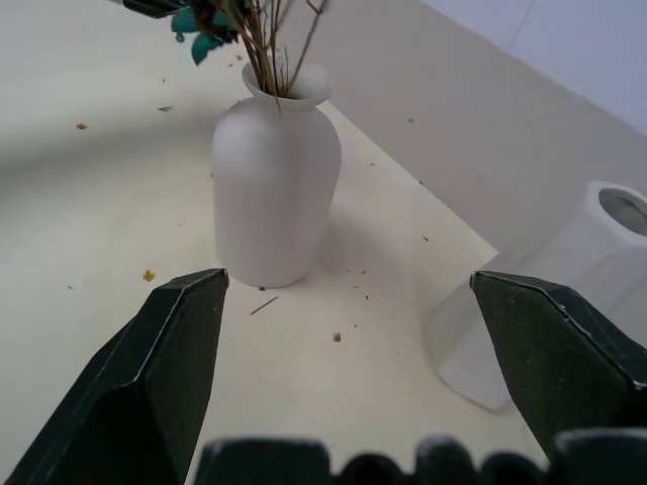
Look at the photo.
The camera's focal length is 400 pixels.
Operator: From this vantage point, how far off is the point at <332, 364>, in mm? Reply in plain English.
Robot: Along the camera's viewing axis, the point at <332, 364> is 263 millimeters out.
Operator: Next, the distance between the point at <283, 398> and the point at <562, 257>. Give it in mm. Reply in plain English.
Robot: The 3D distance between the point at <283, 398> and the point at <562, 257> comes to 171 millimeters.
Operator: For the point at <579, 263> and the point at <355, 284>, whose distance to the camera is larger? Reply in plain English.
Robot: Comparing the point at <355, 284> and the point at <579, 263>, the more distant object is the point at <355, 284>.
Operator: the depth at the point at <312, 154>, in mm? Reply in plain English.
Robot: The range from the camera to the point at <312, 154> is 214 millimeters.
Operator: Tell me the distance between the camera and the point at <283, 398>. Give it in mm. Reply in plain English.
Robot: In camera coordinates, the point at <283, 398> has a depth of 241 millimeters.
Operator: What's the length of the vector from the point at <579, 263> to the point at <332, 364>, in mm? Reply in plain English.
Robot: Going straight from the point at <579, 263> to the point at <332, 364> covers 155 millimeters.
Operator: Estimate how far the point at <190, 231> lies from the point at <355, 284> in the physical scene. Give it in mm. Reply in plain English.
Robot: The real-world distance between the point at <355, 284> and the point at <190, 231> is approximately 132 millimeters.
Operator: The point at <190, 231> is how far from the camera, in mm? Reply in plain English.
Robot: The distance between the lens and the point at <190, 231> is 305 millimeters.
